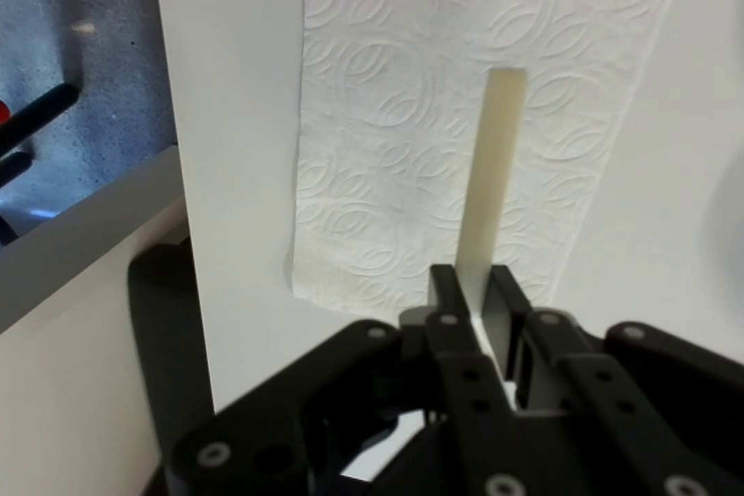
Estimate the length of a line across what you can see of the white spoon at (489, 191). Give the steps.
Actual size ≈ 1.2 cm
Edges: (467, 187), (506, 194)
Apparent size = √((506 - 467)² + (194 - 187)²) = 40 px
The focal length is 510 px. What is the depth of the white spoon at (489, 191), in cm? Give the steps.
Distance from the camera = focal length × actual size / apparent size = 510 × 1.2 / 40 = 15.3 cm
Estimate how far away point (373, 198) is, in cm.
32.2
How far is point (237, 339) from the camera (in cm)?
42.5
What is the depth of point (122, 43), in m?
1.05
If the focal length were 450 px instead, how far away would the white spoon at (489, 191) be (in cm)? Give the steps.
Distance from the camera = focal length × actual size / apparent size = 450 × 1.2 / 40 = 13.5 cm
